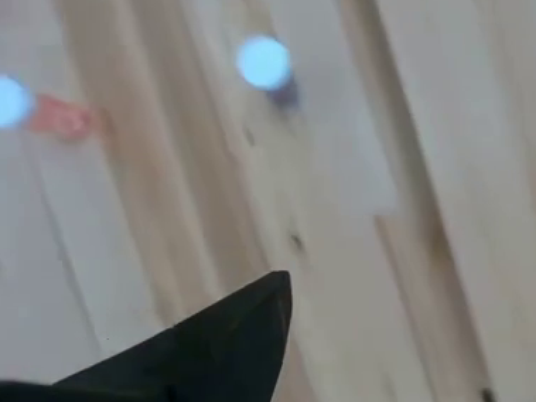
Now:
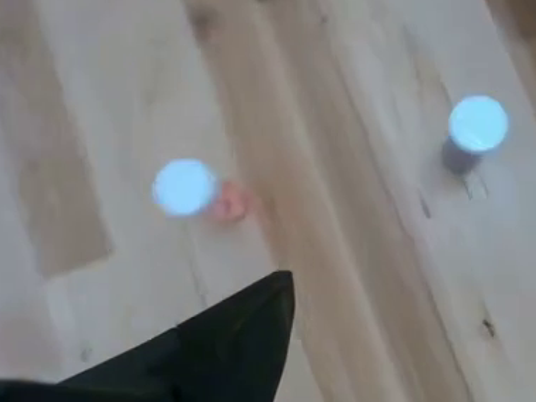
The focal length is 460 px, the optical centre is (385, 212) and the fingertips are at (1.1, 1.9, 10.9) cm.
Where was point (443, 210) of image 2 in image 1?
[265, 139]
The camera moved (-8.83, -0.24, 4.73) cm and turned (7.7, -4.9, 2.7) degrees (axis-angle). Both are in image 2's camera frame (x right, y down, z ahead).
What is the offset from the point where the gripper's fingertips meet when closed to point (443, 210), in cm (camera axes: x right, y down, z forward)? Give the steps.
Same point in image 1: (265, 139)
Lens distortion: small
Without the rotation = (265, 139) rotated by (-7.7, 4.9, -2.7) degrees = (306, 207)
Disparity in x = 306 - 443 = -137 px
Pixels from centre = 306 - 385 = -79 px
Depth = (focal length × move right - pixels from centre × move ahead) / disparity = (460 × (-8.83) - (-79) × 4.73) / (-137) = (-4061.8 - (-373.67)) / (-137) = -3688.13 / (-137) = 26.9 cm
Right of the camera = (x - centre x) × depth / focal length = (443 - 385) × 26.9 / 460 = 3.4 cm
Down from the camera = (y - centre y) × depth / focal length = (210 - 212) × 26.9 / 460 = -0.1 cm
From the fingertips = (right, down, depth) - fingertips = (3.4, -0.1, 26.9) - (1.1, 1.9, 10.9) = (2.3, -2.0, 16.0) cm
Would the fingertips close on that exact spot? no
